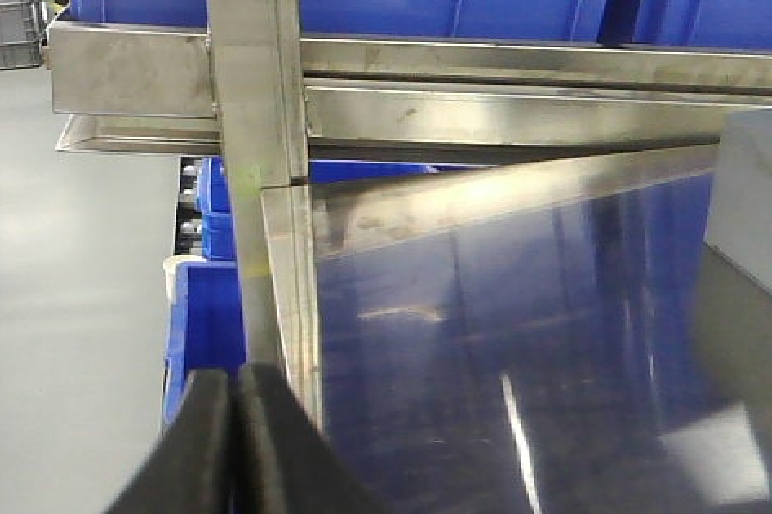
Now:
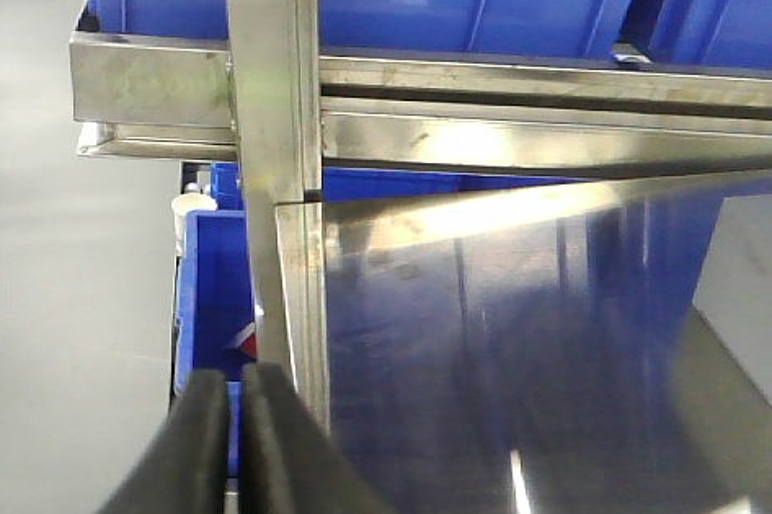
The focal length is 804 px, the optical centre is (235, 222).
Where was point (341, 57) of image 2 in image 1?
[323, 40]
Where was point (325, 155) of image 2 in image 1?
[311, 137]
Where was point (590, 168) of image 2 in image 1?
[582, 145]
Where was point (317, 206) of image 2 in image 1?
[304, 187]
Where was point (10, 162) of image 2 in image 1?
[4, 260]
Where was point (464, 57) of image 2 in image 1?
[447, 39]
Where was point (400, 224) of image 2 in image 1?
[390, 196]
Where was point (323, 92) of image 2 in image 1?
[306, 74]
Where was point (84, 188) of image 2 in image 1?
[77, 282]
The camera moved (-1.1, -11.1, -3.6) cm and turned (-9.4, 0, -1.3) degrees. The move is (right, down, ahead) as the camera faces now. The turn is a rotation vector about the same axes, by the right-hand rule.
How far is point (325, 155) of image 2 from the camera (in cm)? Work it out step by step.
Same point in image 1: (311, 137)
Lens distortion: small
With the camera's turn undone = (311, 137) rotated by (9.4, 0, 1.3) degrees = (317, 2)
Shift in y = 2 - 155 = -153 px
Pixels from centre = 2 - 222 = -220 px
Depth = (focal length * move down - pixels from centre * move ahead) / shift = (804 * (-11.1) - (-220) * (-3.6)) / (-153) = (-8924.4 - 792) / (-153) = -9716.4 / (-153) = 63.5 cm
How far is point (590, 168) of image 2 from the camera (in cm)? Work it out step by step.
Same point in image 1: (582, 145)
Lens distortion: small
With the camera's turn undone = (582, 145) rotated by (9.4, 0, 1.3) degrees = (595, 17)
Shift in y = 17 - 168 = -151 px
Pixels from centre = 17 - 222 = -205 px
Depth = (focal length * move down - pixels from centre * move ahead) / shift = (804 * (-11.1) - (-205) * (-3.6)) / (-151) = (-8924.4 - 738) / (-151) = -9662.4 / (-151) = 64.0 cm
